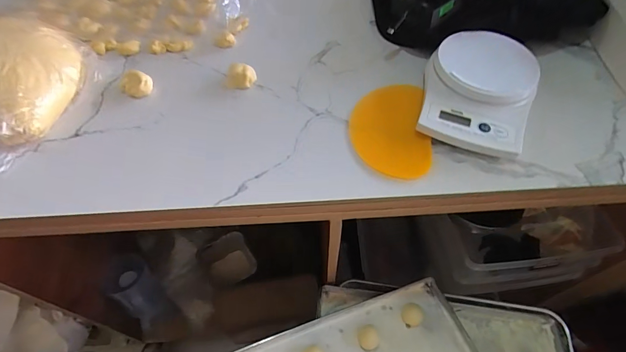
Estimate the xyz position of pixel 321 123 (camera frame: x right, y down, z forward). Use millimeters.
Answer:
(12, -69, 473)

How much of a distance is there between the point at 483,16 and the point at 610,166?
265 millimetres

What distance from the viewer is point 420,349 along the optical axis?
0.572 m

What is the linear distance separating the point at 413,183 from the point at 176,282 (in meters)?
0.717

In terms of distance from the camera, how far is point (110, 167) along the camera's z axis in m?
0.440

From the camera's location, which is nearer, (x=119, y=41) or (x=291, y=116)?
(x=291, y=116)

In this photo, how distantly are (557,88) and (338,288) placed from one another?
1.513ft

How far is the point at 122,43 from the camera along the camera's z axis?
536 millimetres

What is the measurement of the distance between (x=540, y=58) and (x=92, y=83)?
0.650 m

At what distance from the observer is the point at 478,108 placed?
0.437 meters

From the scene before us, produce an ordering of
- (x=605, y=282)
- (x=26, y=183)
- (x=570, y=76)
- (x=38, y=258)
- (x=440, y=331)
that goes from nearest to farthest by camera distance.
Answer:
(x=26, y=183), (x=570, y=76), (x=440, y=331), (x=38, y=258), (x=605, y=282)

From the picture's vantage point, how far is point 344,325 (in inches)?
23.10

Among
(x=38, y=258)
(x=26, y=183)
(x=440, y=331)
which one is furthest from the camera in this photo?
(x=38, y=258)

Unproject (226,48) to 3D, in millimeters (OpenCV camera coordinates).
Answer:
(-134, -198, 553)

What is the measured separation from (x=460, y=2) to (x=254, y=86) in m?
0.325

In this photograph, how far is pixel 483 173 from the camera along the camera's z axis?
0.418m

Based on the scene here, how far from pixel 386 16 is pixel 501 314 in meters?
0.549

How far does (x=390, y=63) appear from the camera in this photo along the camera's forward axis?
1.750 feet

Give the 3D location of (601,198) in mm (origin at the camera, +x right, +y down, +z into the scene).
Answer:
(346, 27, 427)

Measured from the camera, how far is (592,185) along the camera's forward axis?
0.409m

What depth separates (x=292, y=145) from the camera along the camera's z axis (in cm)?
44.5

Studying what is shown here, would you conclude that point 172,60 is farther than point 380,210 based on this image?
Yes

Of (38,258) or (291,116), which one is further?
(38,258)
